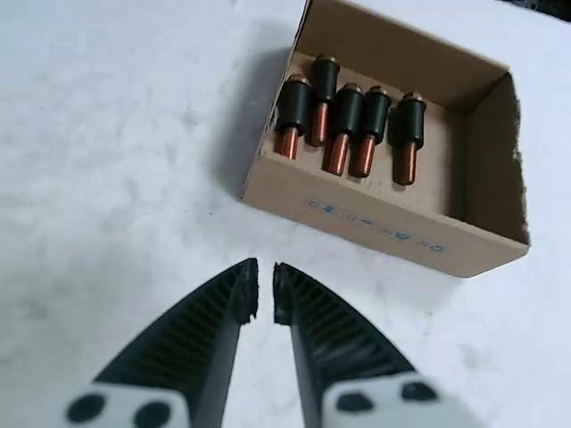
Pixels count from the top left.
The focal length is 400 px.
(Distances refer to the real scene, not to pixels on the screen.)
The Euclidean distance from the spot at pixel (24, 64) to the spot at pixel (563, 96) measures 42.5 cm.
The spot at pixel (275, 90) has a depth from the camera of 28.7 cm.
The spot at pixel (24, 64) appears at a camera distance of 25.4 cm.
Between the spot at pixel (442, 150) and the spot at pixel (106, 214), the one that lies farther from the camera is the spot at pixel (442, 150).
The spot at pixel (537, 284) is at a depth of 25.8 cm.
